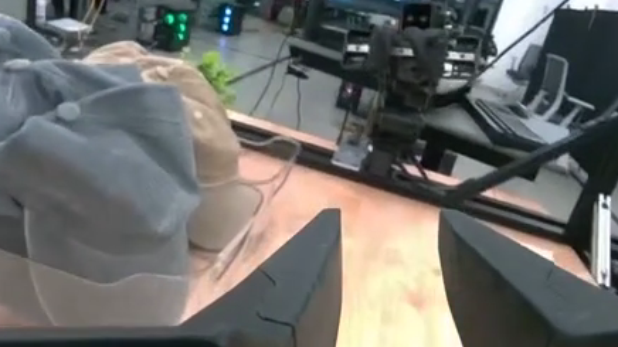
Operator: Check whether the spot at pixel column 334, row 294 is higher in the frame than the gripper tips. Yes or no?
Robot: No
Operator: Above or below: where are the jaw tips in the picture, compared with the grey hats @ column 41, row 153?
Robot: Below
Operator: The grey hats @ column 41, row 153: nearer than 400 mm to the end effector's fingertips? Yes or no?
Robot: Yes
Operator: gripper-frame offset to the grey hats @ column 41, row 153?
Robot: Left 187 mm / down 41 mm / forward 152 mm
